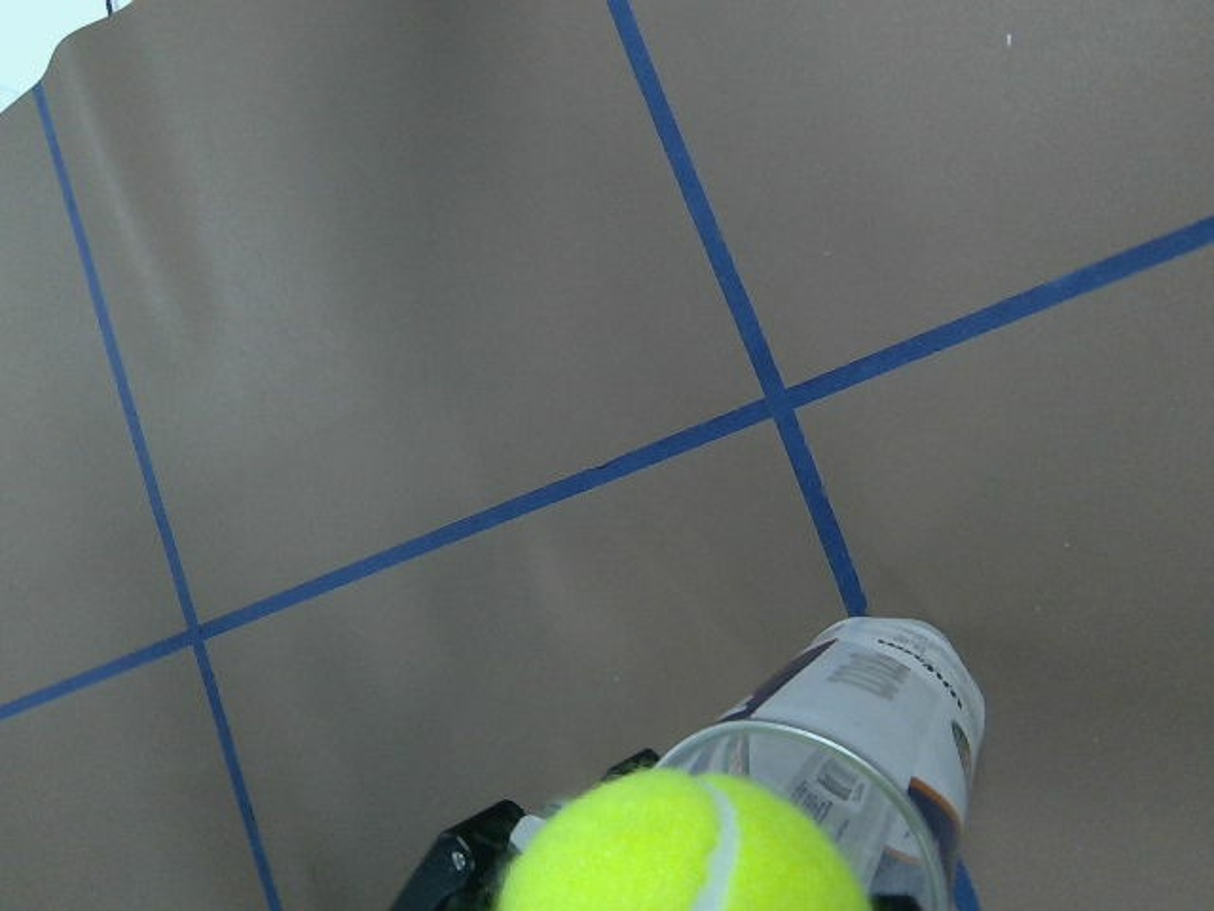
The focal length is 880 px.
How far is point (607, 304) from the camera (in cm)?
43.7
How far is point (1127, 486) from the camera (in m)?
0.350
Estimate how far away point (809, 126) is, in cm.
39.6
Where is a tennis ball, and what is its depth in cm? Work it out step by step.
Pixel: (664, 839)
Edge pixels: (533, 839), (829, 839)
Size in the image = 829 - 533 = 296 px
True size ≈ 5.0 cm
Depth = focal length · true size / size in the image = 880 · 5.0 / 296 = 14.9 cm
